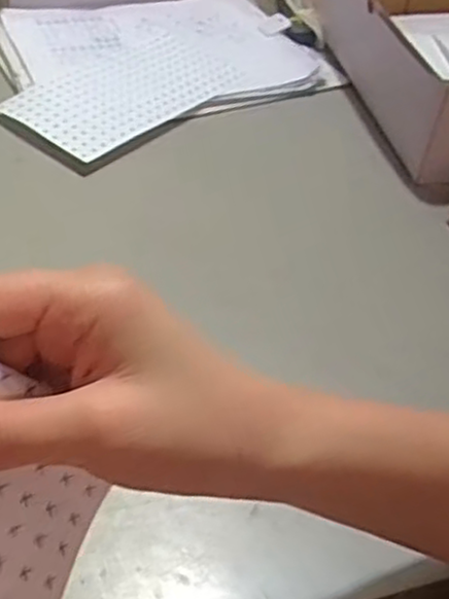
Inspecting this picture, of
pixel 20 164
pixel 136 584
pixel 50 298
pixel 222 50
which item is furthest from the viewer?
pixel 222 50

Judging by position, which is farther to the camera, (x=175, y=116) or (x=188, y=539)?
(x=175, y=116)

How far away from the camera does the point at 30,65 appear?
2.342ft

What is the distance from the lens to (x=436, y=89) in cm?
61.5

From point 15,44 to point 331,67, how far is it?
32.2 centimetres

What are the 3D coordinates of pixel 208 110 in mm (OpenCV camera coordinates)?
(-15, -177, 704)

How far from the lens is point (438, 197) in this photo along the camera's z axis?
0.63 meters

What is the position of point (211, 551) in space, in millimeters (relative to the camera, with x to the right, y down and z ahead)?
(-7, 128, 406)

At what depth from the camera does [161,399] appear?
247 mm

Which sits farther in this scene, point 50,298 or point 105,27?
point 105,27

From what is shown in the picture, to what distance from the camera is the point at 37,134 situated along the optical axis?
25.14 inches

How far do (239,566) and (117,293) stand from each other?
208 mm

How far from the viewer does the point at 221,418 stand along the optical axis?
0.26 meters

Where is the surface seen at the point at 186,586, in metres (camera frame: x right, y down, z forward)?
(-0.020, 0.143, 0.398)

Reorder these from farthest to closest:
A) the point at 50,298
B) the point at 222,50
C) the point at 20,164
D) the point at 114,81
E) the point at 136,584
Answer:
the point at 222,50, the point at 114,81, the point at 20,164, the point at 136,584, the point at 50,298

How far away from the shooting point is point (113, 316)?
0.25 m

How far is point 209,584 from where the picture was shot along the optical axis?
399 mm

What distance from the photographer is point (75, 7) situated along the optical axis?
2.663ft

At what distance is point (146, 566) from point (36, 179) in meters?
0.35

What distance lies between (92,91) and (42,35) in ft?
0.38

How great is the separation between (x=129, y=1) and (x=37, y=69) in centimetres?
19.4

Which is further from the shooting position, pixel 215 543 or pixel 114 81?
pixel 114 81

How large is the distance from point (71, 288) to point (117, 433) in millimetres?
49
